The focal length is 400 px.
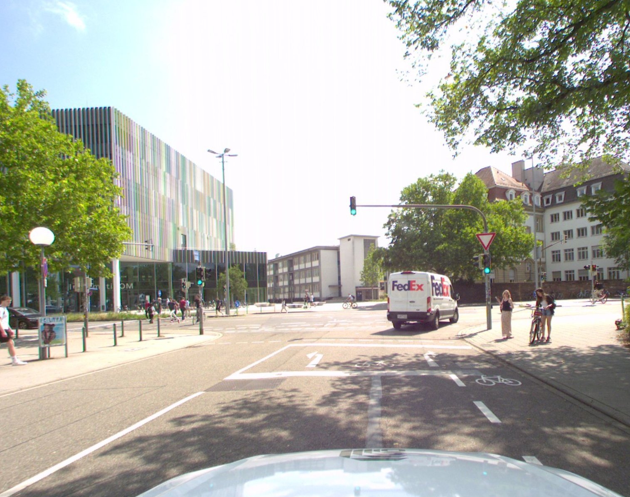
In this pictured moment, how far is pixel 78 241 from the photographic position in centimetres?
1913

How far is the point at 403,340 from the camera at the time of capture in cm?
1333

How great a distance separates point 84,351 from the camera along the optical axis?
559 inches

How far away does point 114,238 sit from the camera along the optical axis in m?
19.6

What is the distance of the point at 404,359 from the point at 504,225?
39599 millimetres

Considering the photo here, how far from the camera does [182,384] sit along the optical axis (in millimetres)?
7741

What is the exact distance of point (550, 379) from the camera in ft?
20.6

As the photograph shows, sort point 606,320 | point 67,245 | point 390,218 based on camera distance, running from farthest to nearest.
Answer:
1. point 390,218
2. point 67,245
3. point 606,320

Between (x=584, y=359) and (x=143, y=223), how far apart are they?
66.3m

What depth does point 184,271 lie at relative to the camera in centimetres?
7333

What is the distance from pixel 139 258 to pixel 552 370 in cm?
6484

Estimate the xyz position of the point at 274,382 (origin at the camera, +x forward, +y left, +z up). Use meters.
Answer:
(7.25, 0.71, -2.41)

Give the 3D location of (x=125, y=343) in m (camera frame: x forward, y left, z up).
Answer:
(16.71, 7.33, -3.77)

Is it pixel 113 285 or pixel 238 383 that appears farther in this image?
pixel 113 285

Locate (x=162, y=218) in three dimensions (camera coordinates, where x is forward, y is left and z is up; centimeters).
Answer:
(7156, 2453, 453)

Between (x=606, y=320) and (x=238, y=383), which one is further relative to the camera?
(x=606, y=320)

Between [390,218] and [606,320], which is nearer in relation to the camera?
[606,320]

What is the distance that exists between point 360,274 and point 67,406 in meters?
73.2

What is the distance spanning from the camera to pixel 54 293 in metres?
66.1

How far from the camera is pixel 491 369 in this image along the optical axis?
7.62 meters

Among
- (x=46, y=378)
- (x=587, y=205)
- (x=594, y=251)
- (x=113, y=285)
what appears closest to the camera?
(x=587, y=205)

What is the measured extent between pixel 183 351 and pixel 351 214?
9100mm

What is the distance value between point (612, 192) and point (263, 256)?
7366 centimetres
